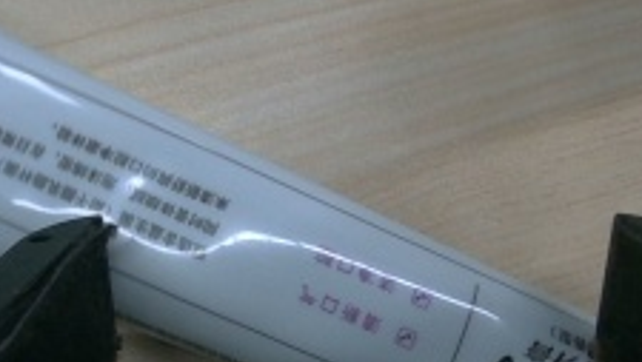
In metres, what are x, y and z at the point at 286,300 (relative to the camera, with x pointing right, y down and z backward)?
(-0.006, 0.019, -0.099)

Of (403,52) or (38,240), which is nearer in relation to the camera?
(38,240)

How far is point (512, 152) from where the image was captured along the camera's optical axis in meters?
0.132

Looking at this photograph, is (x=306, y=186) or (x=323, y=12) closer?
(x=306, y=186)

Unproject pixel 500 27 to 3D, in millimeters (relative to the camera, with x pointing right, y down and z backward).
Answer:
(39, -33, -136)

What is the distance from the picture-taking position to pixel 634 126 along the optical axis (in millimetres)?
138

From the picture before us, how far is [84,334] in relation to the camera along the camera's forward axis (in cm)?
7.8

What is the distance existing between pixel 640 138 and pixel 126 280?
11.2 centimetres

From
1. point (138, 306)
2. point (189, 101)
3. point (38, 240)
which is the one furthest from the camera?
point (189, 101)

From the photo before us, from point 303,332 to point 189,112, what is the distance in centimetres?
4.9

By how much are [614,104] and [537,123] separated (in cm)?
1.9

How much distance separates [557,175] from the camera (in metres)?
0.133

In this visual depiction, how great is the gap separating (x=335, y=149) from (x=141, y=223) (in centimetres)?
4.3

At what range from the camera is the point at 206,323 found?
0.327ft

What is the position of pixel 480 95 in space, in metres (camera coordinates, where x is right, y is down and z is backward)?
(0.034, -0.018, -0.132)

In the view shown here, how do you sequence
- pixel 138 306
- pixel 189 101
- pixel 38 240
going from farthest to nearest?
1. pixel 189 101
2. pixel 138 306
3. pixel 38 240

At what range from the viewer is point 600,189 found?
134 millimetres

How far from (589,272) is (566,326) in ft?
0.136

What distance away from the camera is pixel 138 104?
10.7 centimetres

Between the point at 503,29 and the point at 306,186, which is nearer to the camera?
the point at 306,186

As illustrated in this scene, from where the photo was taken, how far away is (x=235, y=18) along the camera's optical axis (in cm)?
12.6

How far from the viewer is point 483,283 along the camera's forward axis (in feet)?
0.335

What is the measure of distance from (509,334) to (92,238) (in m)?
0.066
